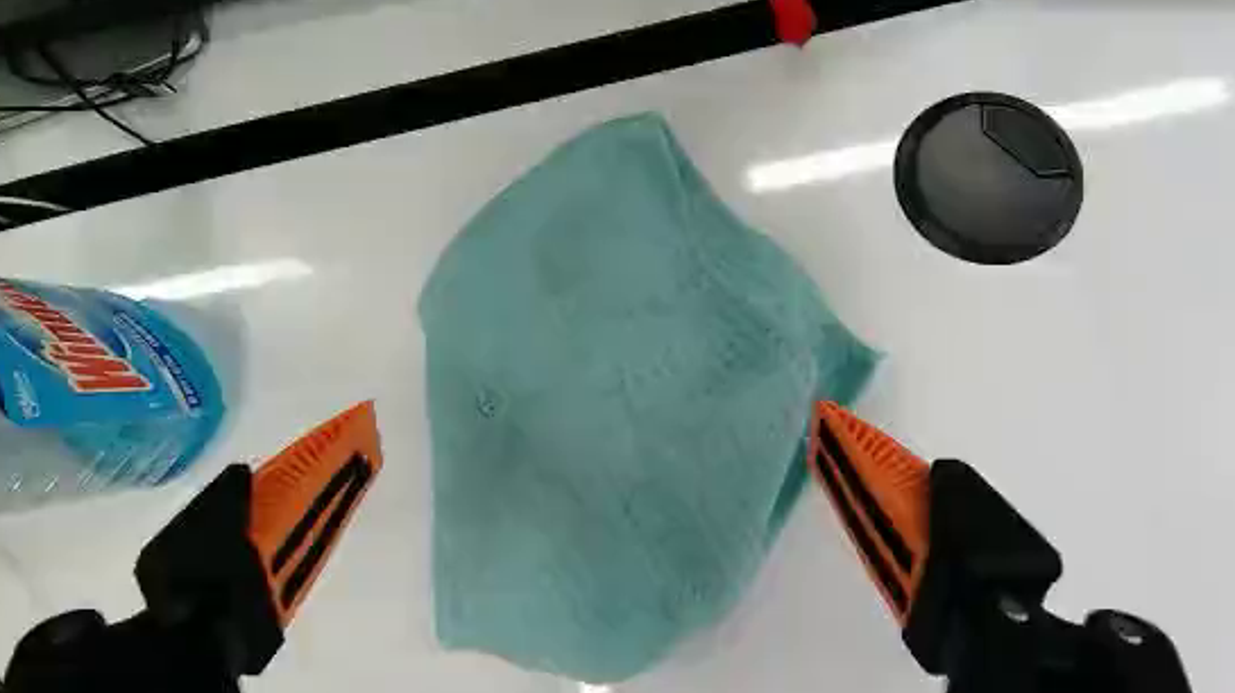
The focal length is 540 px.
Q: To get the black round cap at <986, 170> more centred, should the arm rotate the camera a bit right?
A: Yes.
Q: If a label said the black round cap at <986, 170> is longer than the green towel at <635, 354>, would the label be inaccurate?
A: Yes.
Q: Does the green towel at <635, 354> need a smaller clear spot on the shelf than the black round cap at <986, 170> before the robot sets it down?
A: No.
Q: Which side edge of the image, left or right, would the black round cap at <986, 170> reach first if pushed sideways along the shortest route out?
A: Right.
